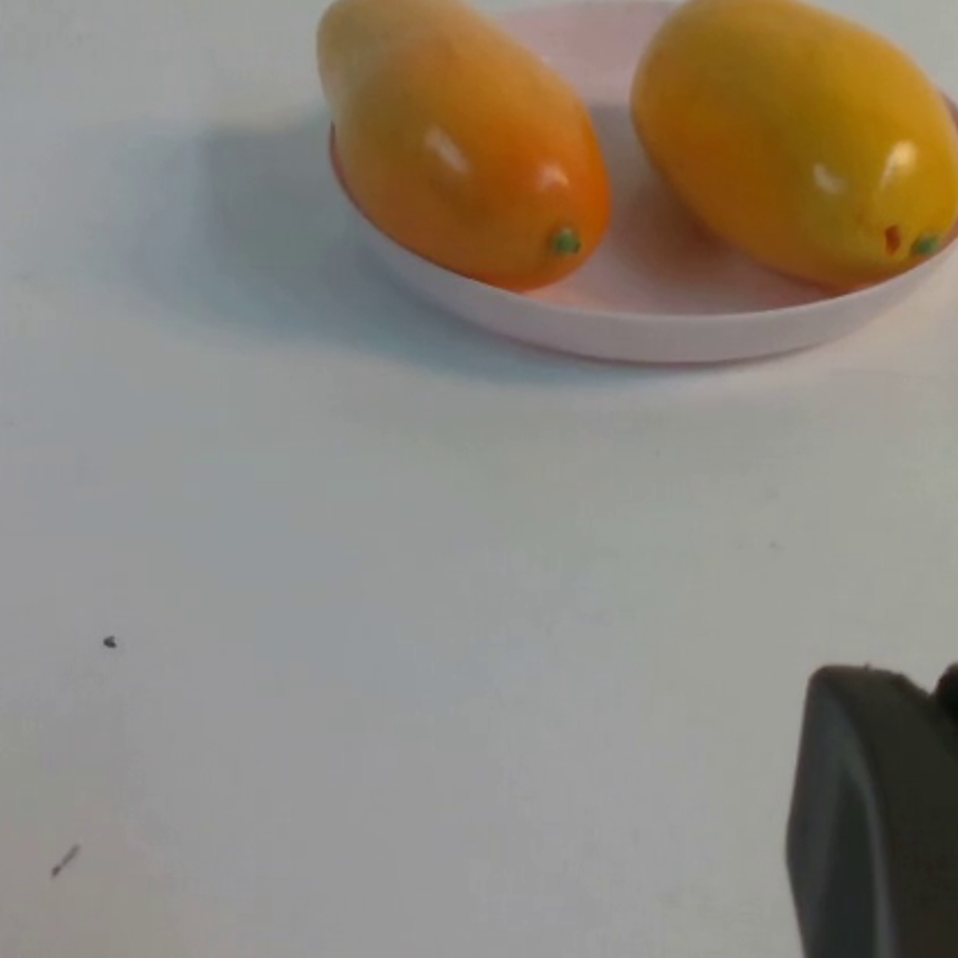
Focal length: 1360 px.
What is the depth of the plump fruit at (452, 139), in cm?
36.2
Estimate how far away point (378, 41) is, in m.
0.362
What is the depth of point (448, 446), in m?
0.328
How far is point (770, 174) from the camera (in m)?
0.343
